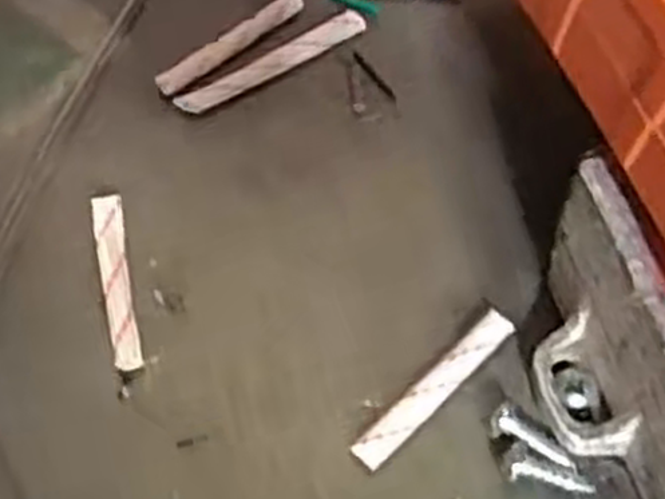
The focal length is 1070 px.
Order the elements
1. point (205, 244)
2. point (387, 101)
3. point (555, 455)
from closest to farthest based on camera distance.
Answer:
point (555, 455) → point (205, 244) → point (387, 101)

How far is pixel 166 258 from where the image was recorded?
18.3cm

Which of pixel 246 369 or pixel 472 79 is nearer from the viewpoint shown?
pixel 246 369

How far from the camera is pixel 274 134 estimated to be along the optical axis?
202 mm

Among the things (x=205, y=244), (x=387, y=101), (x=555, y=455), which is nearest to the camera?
(x=555, y=455)

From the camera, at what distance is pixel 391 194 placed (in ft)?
0.638

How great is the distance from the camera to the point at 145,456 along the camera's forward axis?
0.535ft

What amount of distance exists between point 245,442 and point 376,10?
0.323 ft

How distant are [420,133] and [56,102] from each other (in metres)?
0.069

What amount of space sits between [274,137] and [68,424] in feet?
0.219

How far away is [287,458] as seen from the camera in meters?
0.163

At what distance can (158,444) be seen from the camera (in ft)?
0.540

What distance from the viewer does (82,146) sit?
197 millimetres

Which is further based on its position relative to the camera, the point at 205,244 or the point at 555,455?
the point at 205,244

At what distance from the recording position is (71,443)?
165 millimetres

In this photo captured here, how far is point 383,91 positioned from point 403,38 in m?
0.015

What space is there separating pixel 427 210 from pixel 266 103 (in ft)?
0.126

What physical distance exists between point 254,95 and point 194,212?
29 mm

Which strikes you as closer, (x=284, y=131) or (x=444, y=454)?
(x=444, y=454)

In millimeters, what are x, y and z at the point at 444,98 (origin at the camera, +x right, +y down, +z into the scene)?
(22, -30, 209)

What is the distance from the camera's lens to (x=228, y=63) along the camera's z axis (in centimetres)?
20.8

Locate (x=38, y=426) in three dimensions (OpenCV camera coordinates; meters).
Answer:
(-0.046, 0.027, 0.166)

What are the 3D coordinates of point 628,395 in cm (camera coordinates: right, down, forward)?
(4.3, 2.1, 15.4)
